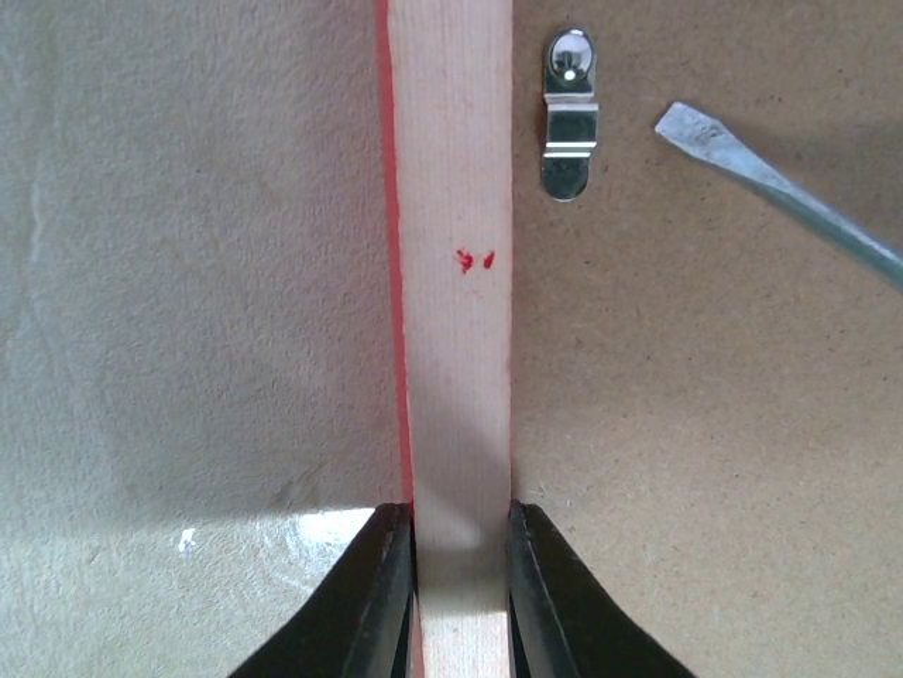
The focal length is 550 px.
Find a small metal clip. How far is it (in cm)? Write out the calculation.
Pixel: (572, 127)
Edges: (569, 200), (572, 29)
Apparent span = √((572 - 569)² + (200 - 29)²) = 171 px
True span ≈ 2.4 cm
Distance = focal length · true span / apparent span = 550 · 2.4 / 171 = 7.7 cm
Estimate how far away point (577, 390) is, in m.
0.10
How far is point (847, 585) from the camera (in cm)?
12.0
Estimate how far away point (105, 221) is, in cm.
8.2
